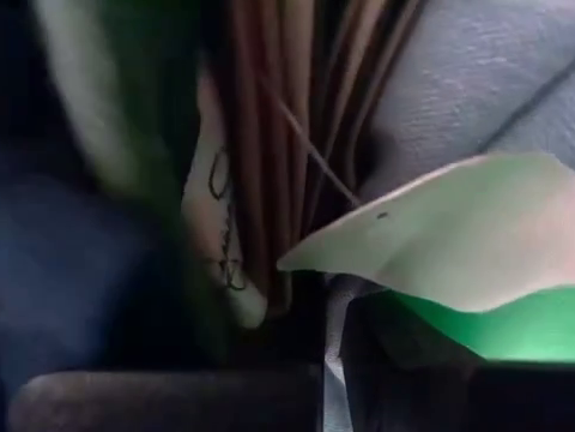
The spot at (68, 400) is at a depth of 3.5 centimetres.
The spot at (346, 319) sits 9.2 centimetres from the camera.
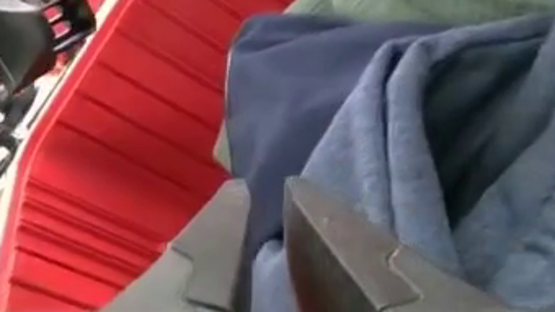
The spot at (136, 80) is at a depth of 42.8 centimetres.
The spot at (244, 66) sits 29.6 centimetres from the camera.
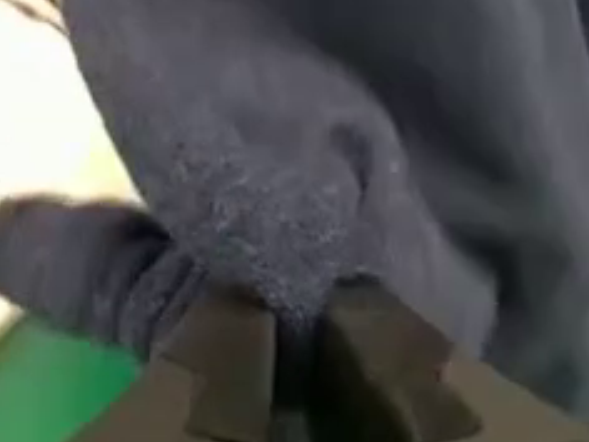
The spot at (46, 43) is at a depth of 33.7 centimetres.
The spot at (265, 280) sits 9.1 centimetres from the camera.
